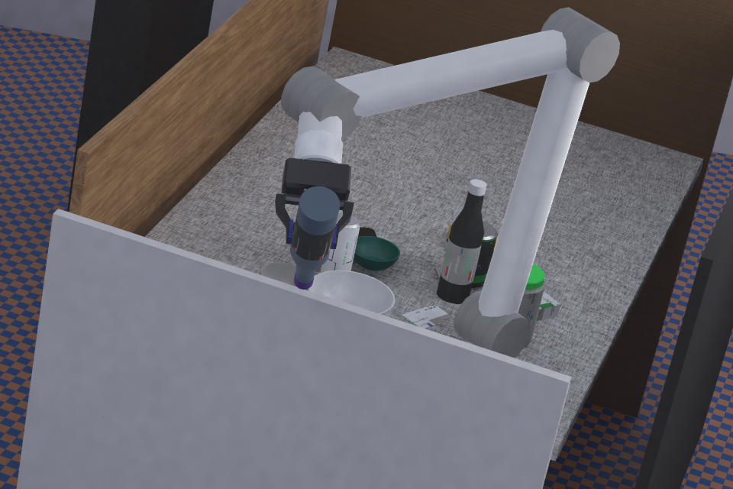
| depth reading for the bottle located at (x=463, y=247) | 13.5 ft. |
| the card located at (x=428, y=316) to pixel (x=530, y=225) dist | 1.3 ft. |
| depth reading for the card located at (x=428, y=316) | 13.4 ft. |
| depth to the bowl located at (x=376, y=253) | 14.0 ft. |
| further back: pixel (x=290, y=267) or pixel (x=30, y=174) | Pixel (x=30, y=174). |
